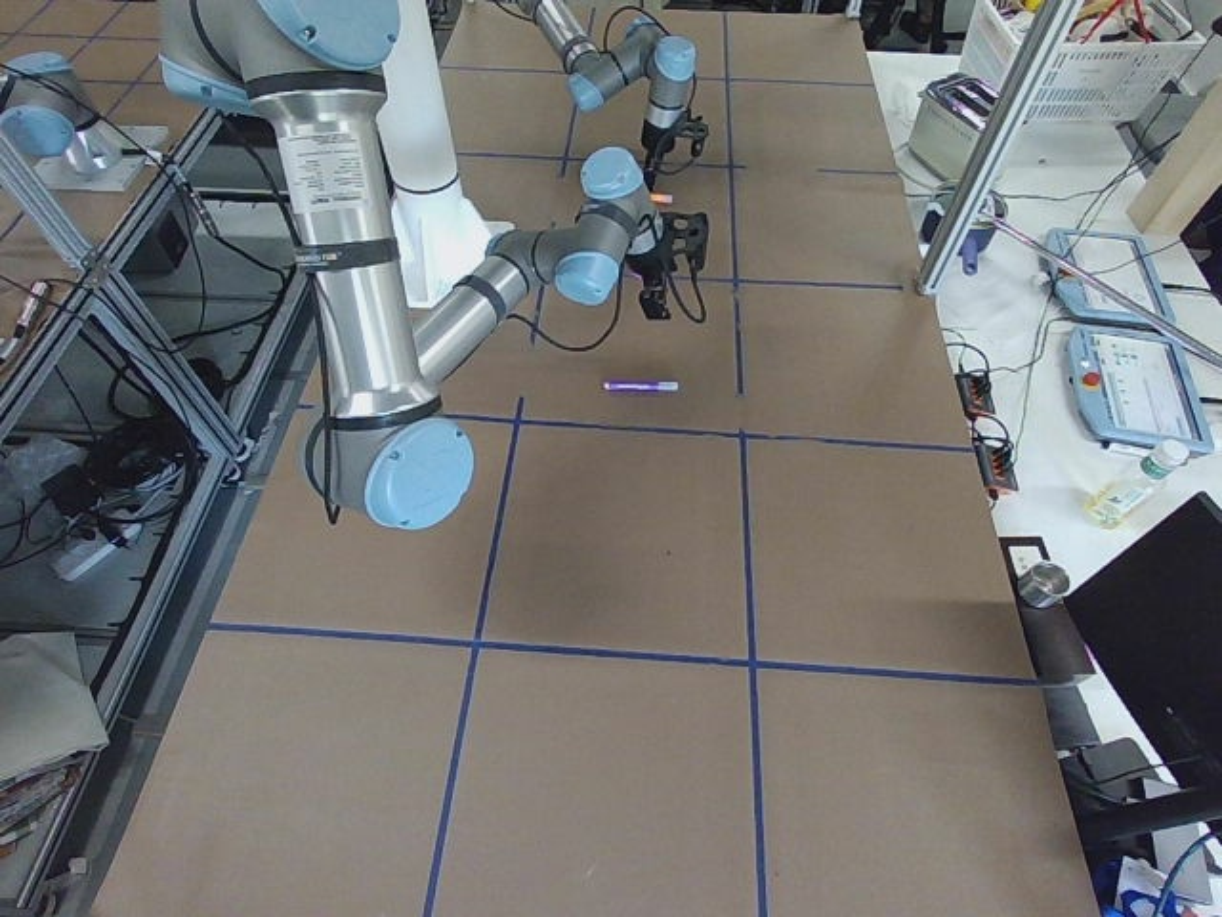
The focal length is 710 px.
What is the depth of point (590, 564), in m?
1.09
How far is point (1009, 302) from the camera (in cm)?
157.8
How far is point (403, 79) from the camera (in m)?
1.10
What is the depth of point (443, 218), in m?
1.33
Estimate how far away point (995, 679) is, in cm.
99.2
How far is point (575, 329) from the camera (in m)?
1.39
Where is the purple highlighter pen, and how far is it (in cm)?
(613, 384), 129.5 cm
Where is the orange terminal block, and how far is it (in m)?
(993, 457), 1.287 m
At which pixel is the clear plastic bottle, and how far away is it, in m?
(1106, 507), 1.230 m
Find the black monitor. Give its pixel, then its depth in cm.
(1154, 614), 85.3 cm
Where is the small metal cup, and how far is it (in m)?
(1043, 585), 1.085 m
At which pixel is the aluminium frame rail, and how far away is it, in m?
(136, 707), 1.790 m
